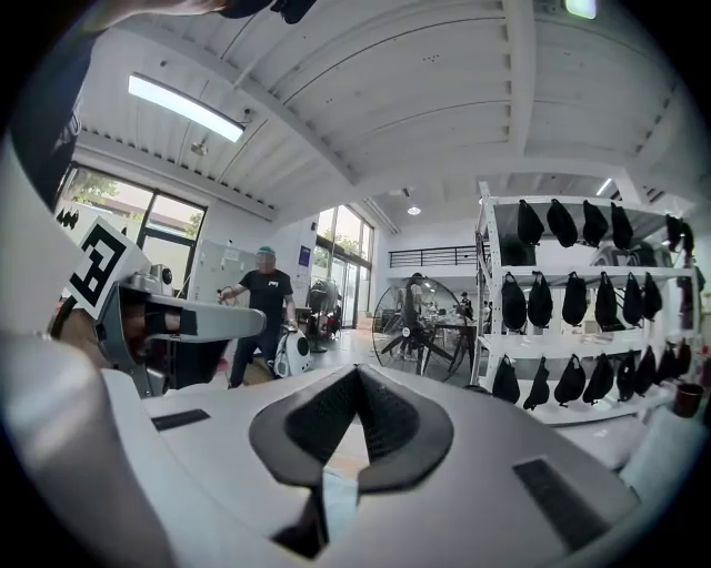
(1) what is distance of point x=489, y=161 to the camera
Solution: Roughly 122.9 centimeters
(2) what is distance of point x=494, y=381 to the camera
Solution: Roughly 60.4 centimeters
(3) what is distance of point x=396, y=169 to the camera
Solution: Roughly 176.0 centimeters
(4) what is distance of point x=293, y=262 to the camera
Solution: Roughly 345.4 centimeters
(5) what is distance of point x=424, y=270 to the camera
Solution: Roughly 618.4 centimeters
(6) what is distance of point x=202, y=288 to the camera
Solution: Roughly 175.3 centimeters
